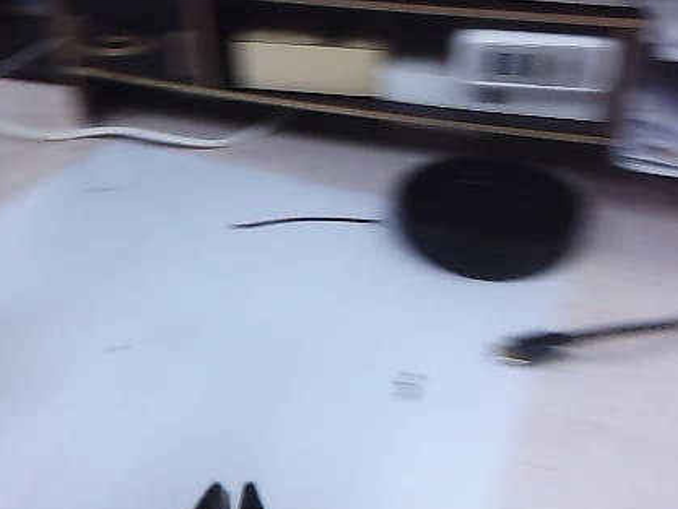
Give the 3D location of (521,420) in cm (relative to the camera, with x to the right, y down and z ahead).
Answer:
(7.1, 6.4, 29.7)

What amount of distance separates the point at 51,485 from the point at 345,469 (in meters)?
0.107

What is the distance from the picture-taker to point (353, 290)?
1.198 feet

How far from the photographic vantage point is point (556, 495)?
270mm

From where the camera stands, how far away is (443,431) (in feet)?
0.961

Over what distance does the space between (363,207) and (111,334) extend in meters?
0.162

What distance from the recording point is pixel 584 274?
374 mm

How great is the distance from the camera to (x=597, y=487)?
0.273 m

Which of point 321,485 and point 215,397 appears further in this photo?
point 215,397

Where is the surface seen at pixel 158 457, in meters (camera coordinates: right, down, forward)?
(-0.068, 0.076, 0.282)

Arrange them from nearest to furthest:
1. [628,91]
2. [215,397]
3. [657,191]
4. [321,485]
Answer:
[321,485], [215,397], [628,91], [657,191]

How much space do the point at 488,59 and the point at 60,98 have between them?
0.337 metres

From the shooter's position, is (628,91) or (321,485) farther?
(628,91)

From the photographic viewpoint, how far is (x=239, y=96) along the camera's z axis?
1.522 feet

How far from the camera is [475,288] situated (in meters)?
0.366

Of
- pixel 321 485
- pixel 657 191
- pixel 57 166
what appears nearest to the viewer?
pixel 321 485

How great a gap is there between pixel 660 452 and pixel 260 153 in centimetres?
29.5

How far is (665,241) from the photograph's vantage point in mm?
398

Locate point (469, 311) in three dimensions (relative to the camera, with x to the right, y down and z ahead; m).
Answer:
(0.061, 0.026, 0.351)

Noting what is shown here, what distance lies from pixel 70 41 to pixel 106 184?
0.106 m

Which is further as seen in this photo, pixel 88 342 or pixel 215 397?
pixel 88 342

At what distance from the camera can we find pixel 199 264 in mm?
382

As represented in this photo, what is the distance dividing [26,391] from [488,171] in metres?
0.269
